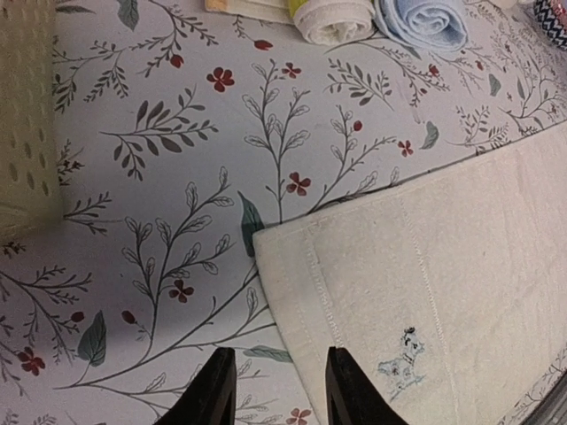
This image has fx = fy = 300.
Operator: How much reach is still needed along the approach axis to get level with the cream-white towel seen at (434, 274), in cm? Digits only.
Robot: 8.5
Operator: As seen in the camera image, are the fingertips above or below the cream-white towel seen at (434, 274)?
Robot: below
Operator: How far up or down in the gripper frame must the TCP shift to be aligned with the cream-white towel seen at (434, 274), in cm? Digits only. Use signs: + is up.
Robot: -3.3
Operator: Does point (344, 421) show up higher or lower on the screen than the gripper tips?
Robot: lower
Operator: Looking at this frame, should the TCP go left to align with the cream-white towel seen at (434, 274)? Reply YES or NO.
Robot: NO
